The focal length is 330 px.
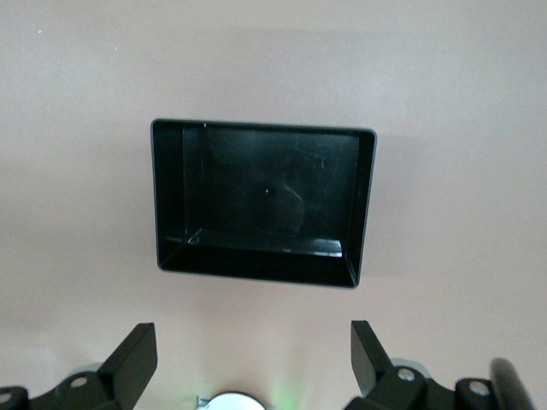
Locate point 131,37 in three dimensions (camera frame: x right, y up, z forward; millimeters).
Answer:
(-245, 287, 555)

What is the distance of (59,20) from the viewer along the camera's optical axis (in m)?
0.562

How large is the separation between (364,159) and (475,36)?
247 mm

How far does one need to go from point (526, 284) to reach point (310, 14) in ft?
1.926

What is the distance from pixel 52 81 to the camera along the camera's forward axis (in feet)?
1.937

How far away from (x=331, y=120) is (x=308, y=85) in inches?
2.61

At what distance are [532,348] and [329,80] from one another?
608 millimetres

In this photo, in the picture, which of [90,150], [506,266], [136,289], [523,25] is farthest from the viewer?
[136,289]

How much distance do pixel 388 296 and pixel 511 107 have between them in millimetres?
374

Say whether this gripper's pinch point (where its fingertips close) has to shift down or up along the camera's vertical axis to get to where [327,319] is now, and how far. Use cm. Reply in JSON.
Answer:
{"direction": "down", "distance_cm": 16.1}

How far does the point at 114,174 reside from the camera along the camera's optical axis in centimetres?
62.2

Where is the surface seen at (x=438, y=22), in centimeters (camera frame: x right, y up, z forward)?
(24.5, 27.7, 49.4)

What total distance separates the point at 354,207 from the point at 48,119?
582 mm

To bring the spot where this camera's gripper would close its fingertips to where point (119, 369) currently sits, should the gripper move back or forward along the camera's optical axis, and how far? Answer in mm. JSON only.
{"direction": "back", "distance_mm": 50}

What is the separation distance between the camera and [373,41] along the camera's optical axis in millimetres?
511

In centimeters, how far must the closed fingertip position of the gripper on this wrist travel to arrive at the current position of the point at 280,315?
51.4

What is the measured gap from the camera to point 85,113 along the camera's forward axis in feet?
1.962

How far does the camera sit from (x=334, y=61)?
525 millimetres

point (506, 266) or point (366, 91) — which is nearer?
point (366, 91)

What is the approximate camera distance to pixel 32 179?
2.112 feet

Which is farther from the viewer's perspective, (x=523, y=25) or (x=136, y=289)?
(x=136, y=289)

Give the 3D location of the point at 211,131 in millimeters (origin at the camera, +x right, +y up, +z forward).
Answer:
(-112, 132, 578)

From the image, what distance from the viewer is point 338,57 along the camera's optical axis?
52.3 cm

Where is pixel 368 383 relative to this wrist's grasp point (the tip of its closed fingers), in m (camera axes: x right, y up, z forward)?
(0.045, -0.005, -0.044)

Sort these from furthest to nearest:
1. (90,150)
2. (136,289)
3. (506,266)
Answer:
(136,289), (90,150), (506,266)

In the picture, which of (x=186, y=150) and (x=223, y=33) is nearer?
(x=223, y=33)

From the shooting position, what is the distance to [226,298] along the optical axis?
2.163 feet
